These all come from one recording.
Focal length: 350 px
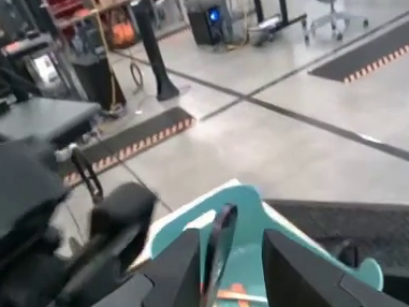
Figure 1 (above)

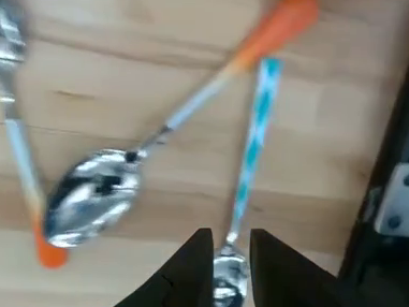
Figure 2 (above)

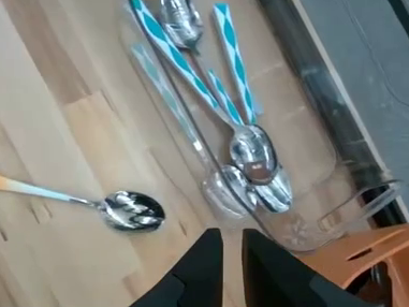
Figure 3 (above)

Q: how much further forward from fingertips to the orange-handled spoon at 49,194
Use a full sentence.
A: The orange-handled spoon at 49,194 lies ahead of the gripper tips, along the gripper axis, by 6 inches.
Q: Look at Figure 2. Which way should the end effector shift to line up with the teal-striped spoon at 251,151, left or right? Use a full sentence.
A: Relative to my fingers, the teal-striped spoon at 251,151 is on my right.
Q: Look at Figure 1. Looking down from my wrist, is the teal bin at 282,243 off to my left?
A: no
